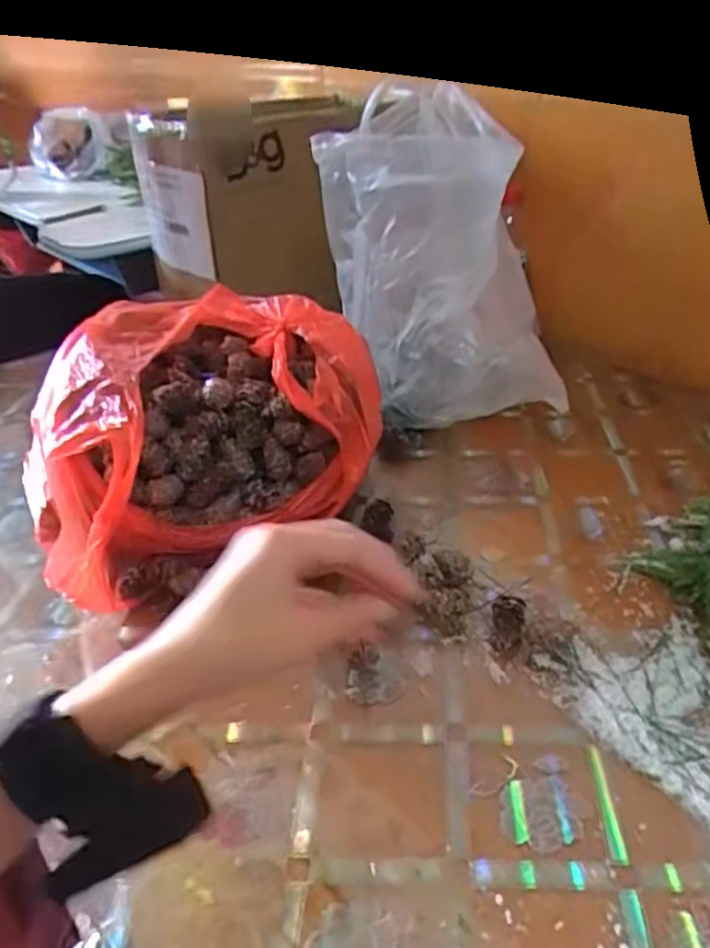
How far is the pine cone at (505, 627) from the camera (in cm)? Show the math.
Endpoints: (509, 594), (506, 659)
Real size ≈ 4.6 cm
Size in the image = √((509 - 506)² + (659 - 594)²) = 65 px
Focal length ≈ 700 px
Depth = focal length × real size / size in the image = 700 × 4.6 / 65 = 49.5 cm
